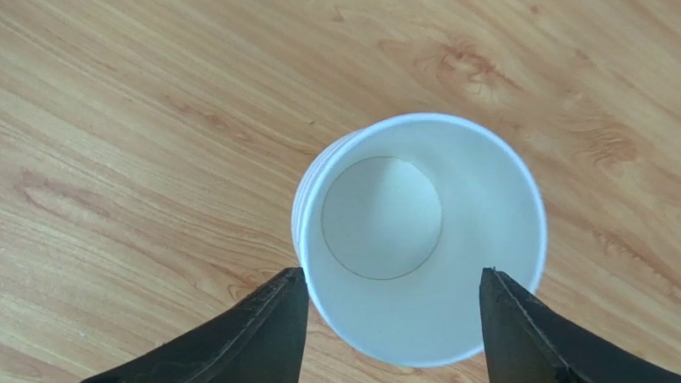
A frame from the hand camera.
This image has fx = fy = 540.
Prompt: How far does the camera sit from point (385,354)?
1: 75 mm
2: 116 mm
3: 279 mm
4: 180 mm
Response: 4

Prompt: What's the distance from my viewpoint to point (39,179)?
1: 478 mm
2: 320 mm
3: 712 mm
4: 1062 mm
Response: 2

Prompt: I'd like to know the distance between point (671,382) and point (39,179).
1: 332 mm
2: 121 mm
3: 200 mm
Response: 1

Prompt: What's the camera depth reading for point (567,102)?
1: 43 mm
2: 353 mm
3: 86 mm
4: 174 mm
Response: 2

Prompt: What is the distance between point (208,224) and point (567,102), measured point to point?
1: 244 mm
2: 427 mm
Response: 1

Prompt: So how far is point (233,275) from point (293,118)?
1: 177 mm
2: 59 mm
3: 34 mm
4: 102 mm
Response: 4

